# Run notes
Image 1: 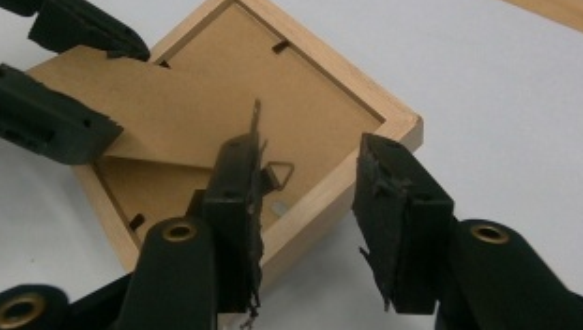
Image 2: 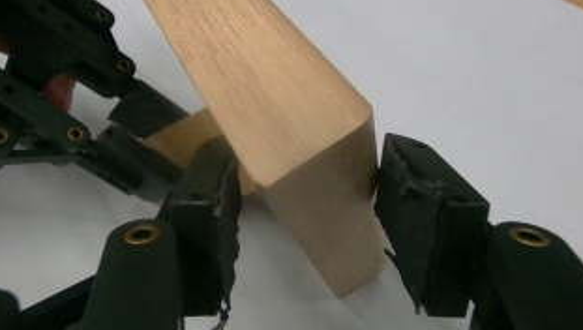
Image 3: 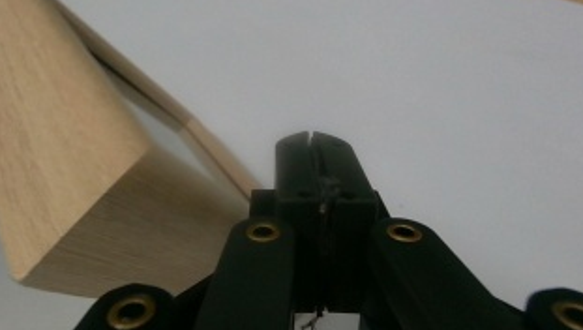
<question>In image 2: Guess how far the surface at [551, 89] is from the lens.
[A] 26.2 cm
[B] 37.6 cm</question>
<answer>[A]</answer>
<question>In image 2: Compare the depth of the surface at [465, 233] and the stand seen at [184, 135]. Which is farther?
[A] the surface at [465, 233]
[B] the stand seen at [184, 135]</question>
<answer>[B]</answer>
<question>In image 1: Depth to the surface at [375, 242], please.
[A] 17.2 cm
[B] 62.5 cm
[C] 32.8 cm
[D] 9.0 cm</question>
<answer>[D]</answer>
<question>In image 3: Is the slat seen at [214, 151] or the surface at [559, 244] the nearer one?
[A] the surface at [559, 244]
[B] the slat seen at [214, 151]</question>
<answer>[A]</answer>
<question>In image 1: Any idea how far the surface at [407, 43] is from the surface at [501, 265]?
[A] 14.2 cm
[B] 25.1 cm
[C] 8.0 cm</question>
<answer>[B]</answer>
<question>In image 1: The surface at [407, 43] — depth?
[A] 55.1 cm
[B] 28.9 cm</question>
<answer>[B]</answer>
